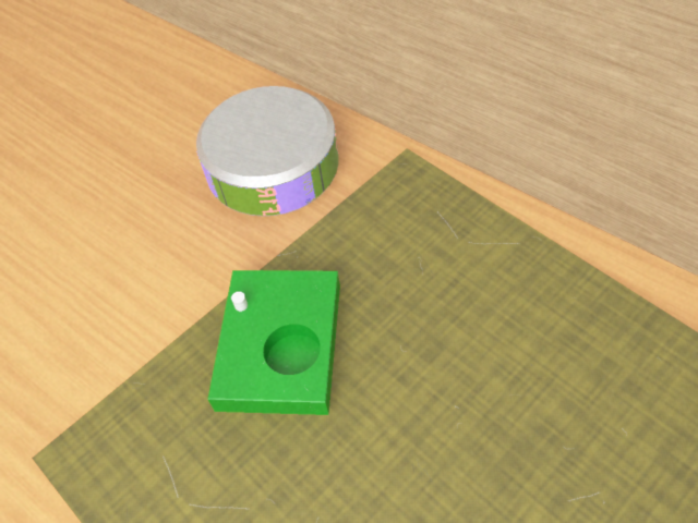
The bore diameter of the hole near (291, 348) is 29 millimetres.
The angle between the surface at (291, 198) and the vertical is 0°.
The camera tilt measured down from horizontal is 54°.
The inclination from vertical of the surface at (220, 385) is 90°.
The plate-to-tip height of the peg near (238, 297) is 8 millimetres.
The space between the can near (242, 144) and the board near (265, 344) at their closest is 49 millimetres.
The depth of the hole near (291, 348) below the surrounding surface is 12 millimetres.
